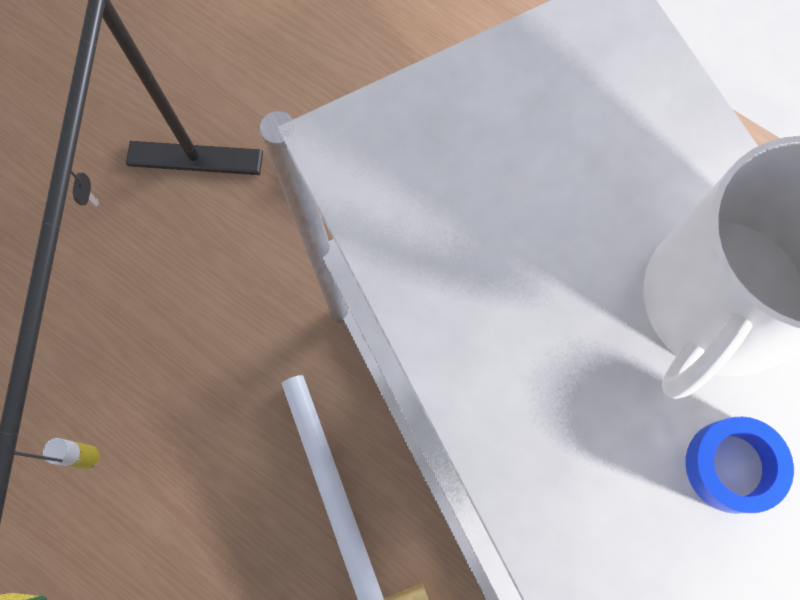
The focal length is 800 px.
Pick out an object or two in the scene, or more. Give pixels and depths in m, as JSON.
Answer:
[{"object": "mug", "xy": [708, 286], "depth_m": 0.361}]

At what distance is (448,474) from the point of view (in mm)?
636

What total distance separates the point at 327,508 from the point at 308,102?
0.48 meters

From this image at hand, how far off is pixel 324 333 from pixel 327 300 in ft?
0.30

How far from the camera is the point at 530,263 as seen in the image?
1.485ft

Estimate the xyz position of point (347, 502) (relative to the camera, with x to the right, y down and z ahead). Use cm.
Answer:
(-5.5, 21.2, 84.0)

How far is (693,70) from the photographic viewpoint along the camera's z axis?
483 millimetres

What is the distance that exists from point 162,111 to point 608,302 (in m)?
0.57

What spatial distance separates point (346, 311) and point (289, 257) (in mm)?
104

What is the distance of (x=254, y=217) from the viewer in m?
0.94

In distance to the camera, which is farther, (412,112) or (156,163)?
(156,163)

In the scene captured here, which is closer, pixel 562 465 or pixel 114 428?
pixel 562 465

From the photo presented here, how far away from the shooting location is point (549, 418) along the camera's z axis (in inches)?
16.92

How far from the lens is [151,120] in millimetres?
979

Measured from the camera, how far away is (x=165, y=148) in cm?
95.6

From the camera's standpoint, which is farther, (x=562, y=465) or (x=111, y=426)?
(x=111, y=426)

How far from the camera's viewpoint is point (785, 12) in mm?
1882

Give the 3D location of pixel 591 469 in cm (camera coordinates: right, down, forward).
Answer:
(10.1, 8.9, 42.2)
